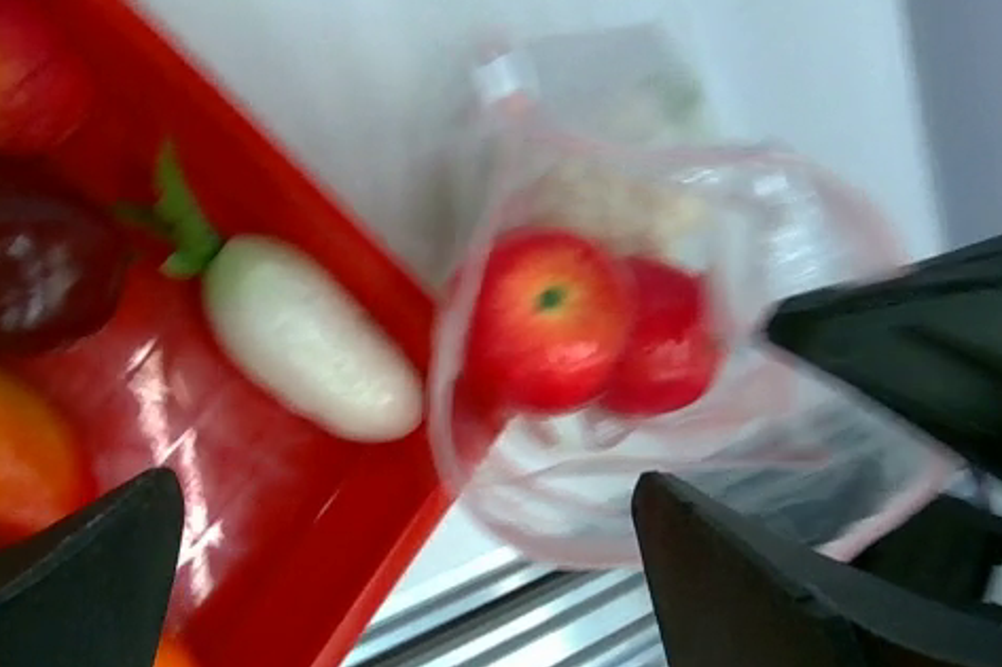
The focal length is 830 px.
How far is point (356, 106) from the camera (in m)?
0.44
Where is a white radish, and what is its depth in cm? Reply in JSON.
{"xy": [306, 344], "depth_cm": 37.1}
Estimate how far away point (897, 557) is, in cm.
49.3
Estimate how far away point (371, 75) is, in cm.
44.2
